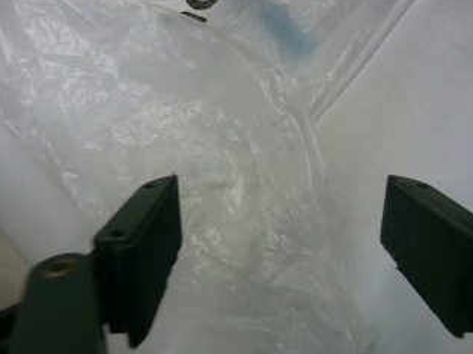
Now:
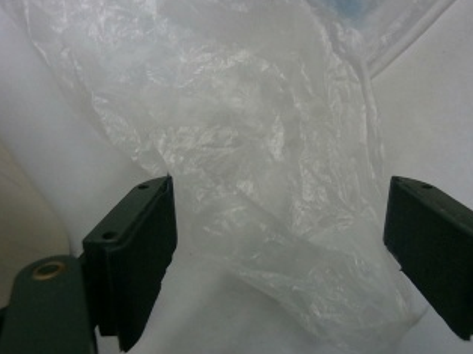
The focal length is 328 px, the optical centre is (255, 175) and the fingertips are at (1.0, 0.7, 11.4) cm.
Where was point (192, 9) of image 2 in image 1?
[148, 67]
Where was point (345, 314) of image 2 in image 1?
[309, 348]
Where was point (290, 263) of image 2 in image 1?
[257, 306]
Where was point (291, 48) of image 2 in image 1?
[241, 98]
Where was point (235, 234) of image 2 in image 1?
[204, 287]
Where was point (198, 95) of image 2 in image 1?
[162, 150]
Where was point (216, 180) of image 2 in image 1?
[186, 233]
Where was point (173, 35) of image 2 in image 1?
[135, 92]
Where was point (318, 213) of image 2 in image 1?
[283, 252]
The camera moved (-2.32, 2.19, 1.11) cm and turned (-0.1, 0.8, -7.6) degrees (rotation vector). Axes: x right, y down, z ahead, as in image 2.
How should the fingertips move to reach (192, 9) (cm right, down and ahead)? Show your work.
In image 1: (148, 67)
Lens distortion: small
Corrected for the turn = (148, 67) rotated by (0.1, -0.8, 7.6) degrees = (158, 52)
Parallax in y = 52 - 9 = 43 px
Pixels from centre = 52 - 175 = -123 px
Depth = (focal length · move down - pixels from centre · move ahead) / parallax = (328 · 2.19 - (-123) · 1.11) / 43 = (718.32 - (-136.53)) / 43 = 854.85 / 43 = 19.9 cm
Right of the camera = (x - centre x) · depth / focal length = (192 - 255) · 19.9 / 328 = -3.8 cm
Down from the camera = (y - centre y) · depth / focal length = (9 - 175) · 19.9 / 328 = -10.1 cm
From the fingertips = (right, down, depth) - fingertips = (-3.8, -10.1, 19.9) - (1.0, 0.7, 11.4) = (-4.8, -10.8, 8.5) cm
Is that point where the fingertips would close? no
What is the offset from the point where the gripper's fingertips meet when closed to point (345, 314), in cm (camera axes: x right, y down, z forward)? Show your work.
In image 1: (309, 348)
Lens distortion: small
Corrected for the turn = (309, 348) rotated by (0.1, -0.8, 7.6) degrees = (281, 352)
Parallax in x = 281 - 345 = -64 px
Pixels from centre = 281 - 255 = 26 px
Depth = (focal length · move right - pixels from centre · move ahead) / parallax = (328 · (-2.32) - 26 · 1.11) / (-64) = (-760.96 - 28.86) / (-64) = -789.82 / (-64) = 12.3 cm
Right of the camera = (x - centre x) · depth / focal length = (345 - 255) · 12.3 / 328 = 3.4 cm
Down from the camera = (y - centre y) · depth / focal length = (314 - 175) · 12.3 / 328 = 5.2 cm
From the fingertips = (right, down, depth) - fingertips = (3.4, 5.2, 12.3) - (1.0, 0.7, 11.4) = (2.4, 4.5, 0.9) cm
Is that point where the fingertips would close? no
